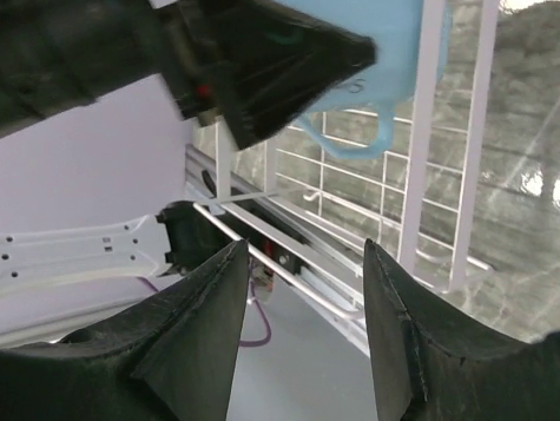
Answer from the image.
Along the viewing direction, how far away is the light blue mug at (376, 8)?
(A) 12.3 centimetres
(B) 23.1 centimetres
(B)
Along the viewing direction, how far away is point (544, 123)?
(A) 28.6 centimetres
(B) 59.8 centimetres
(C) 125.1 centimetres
(A)
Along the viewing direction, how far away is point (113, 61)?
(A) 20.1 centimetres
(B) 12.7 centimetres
(A)
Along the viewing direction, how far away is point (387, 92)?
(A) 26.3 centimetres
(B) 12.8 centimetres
(A)
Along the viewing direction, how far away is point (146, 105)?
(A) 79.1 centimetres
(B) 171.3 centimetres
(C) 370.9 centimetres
(A)
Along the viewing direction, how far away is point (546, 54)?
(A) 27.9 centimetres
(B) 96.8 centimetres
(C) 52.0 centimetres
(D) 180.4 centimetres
(A)
